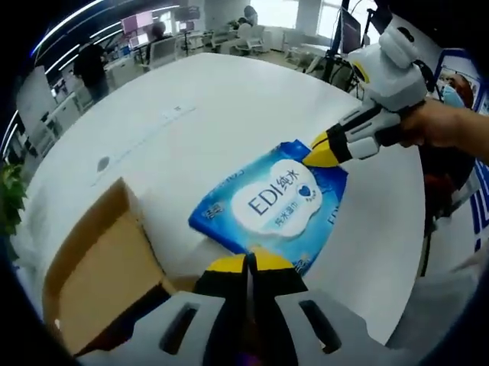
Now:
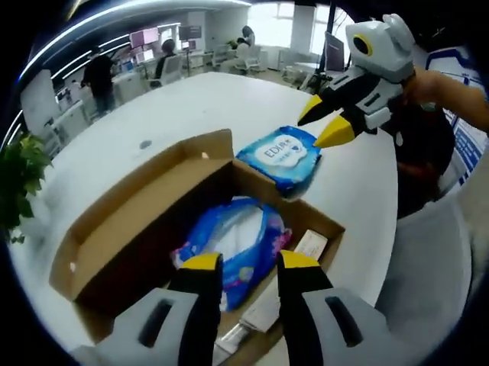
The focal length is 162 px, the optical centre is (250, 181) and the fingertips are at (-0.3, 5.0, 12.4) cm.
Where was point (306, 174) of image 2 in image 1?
[317, 248]
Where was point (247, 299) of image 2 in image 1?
out of view
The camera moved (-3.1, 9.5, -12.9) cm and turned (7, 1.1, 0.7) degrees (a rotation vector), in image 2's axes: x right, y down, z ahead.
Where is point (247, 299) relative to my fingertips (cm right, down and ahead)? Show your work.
Same point in image 1: out of view, so can't triangulate
Depth by eye ~ 15.7 cm
Right of the camera ~ -0.4 cm
Down from the camera ~ 14.2 cm
Offset = (right, down, depth) - fingertips = (-0.4, 14.2, 15.7) - (-0.3, 5.0, 12.4) = (-0.1, 9.2, 3.3) cm
Between the fingers? no
